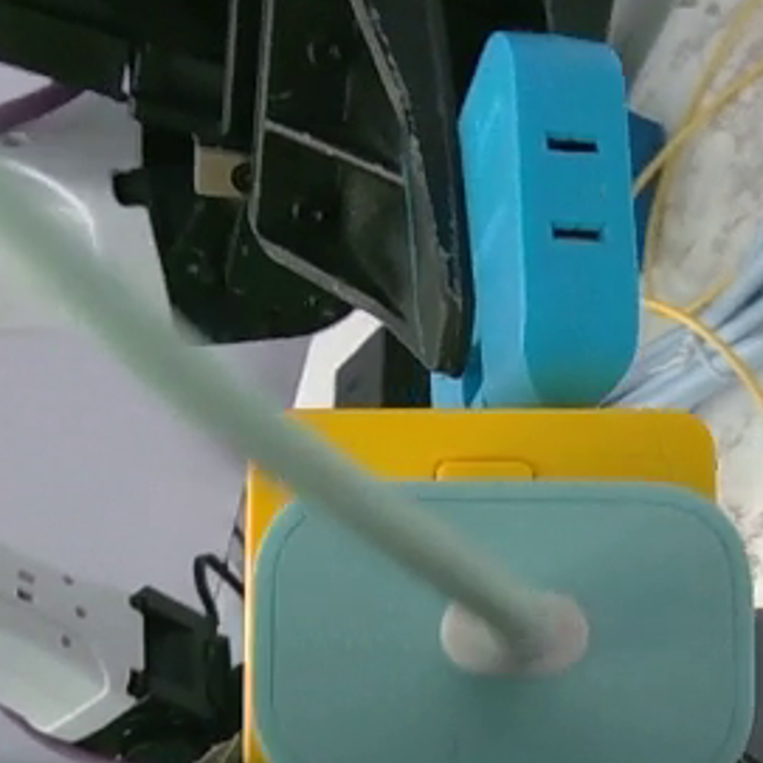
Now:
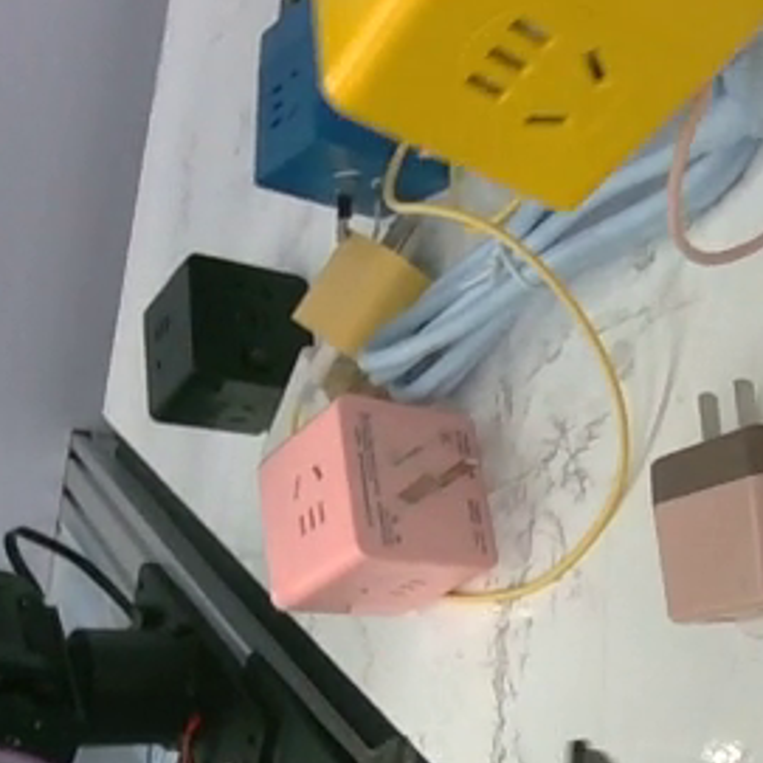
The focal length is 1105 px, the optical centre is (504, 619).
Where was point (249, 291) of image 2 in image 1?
hidden
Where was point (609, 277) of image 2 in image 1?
out of view
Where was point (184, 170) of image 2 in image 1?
hidden
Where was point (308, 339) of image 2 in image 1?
hidden
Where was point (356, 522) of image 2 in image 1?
hidden
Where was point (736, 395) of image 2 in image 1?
out of view
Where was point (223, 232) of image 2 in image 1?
hidden
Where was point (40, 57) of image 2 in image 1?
hidden
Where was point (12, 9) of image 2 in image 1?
hidden
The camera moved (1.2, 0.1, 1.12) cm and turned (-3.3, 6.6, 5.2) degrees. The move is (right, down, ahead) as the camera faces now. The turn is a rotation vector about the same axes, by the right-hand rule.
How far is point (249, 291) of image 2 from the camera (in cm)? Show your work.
In image 1: hidden, so can't triangulate
Estimated depth ≈ 49.6 cm
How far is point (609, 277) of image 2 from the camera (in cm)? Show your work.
In image 1: out of view, so can't triangulate
Estimated depth ≈ 34.8 cm
